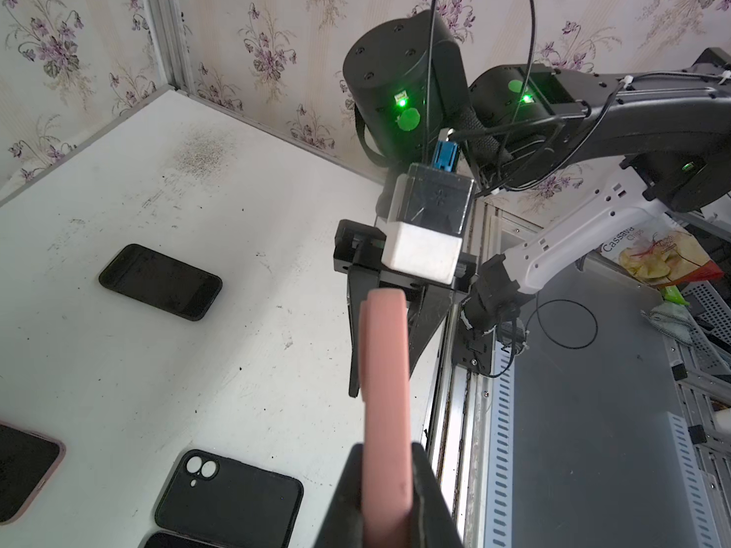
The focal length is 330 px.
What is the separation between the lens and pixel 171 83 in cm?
80.6

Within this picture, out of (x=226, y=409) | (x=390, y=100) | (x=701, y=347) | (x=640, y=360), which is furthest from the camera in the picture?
(x=701, y=347)

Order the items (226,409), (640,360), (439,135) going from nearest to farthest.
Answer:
(439,135) → (226,409) → (640,360)

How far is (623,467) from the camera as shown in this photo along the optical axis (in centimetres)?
53.3

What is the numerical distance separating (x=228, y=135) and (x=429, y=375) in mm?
609

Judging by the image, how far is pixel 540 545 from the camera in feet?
1.479

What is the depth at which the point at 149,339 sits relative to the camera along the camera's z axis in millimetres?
484

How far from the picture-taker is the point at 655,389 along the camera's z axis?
63.0 centimetres

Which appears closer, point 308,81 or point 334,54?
point 334,54

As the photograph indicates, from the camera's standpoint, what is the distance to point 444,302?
222 mm

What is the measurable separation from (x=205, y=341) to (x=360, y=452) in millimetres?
473

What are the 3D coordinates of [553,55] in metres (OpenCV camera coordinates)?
(0.332, -0.360, 0.562)

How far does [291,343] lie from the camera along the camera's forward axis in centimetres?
52.5

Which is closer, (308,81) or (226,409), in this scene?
(226,409)

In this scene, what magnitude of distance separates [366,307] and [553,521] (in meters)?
0.571

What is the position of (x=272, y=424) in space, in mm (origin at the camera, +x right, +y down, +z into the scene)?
(-123, 189, 461)

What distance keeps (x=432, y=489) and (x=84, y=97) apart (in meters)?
0.848

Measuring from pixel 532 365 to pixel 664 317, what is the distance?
414mm

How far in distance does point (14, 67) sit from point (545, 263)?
2.727 feet

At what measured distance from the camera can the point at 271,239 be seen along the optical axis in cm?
61.4

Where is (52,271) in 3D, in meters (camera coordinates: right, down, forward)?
(-0.440, -0.004, 0.505)

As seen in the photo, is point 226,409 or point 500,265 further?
point 500,265

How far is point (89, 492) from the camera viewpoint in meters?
0.391
